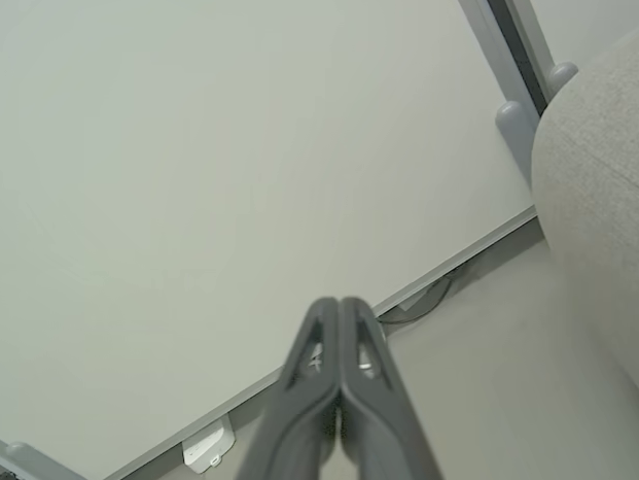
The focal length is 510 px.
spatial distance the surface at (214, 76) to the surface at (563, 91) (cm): 39.1
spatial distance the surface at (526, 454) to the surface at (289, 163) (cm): 46.0
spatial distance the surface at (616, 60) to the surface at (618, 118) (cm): 7.4
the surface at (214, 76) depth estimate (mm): 620
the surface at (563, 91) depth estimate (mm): 413
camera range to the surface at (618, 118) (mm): 323
